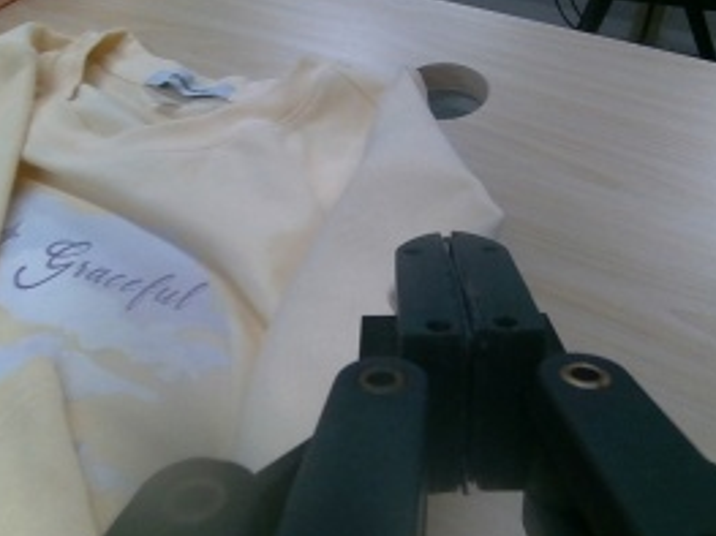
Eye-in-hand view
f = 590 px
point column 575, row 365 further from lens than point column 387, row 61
no
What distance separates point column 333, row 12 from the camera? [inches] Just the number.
14.7
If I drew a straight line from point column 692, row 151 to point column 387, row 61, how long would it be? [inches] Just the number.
6.6
